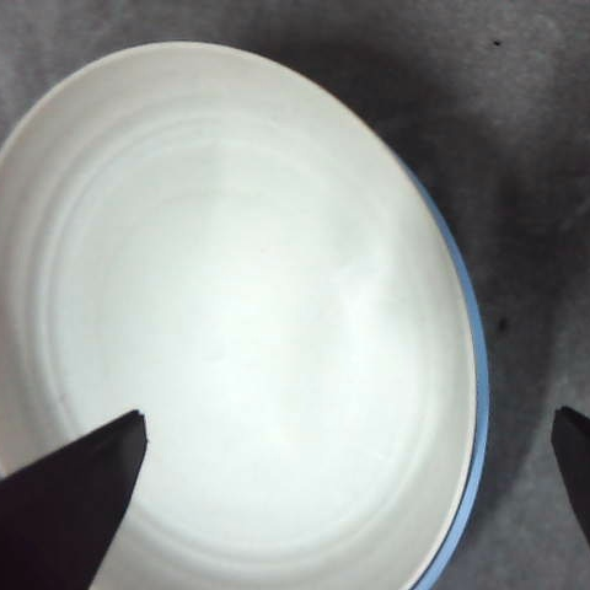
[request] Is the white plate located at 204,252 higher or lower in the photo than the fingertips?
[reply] In the photo, the white plate located at 204,252 appears higher than the fingertips.
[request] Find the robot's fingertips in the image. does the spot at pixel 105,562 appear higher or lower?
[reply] The spot at pixel 105,562 is lower in the image.
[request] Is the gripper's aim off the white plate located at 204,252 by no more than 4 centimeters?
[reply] no
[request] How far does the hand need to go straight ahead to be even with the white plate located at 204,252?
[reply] Still 101 millimeters.
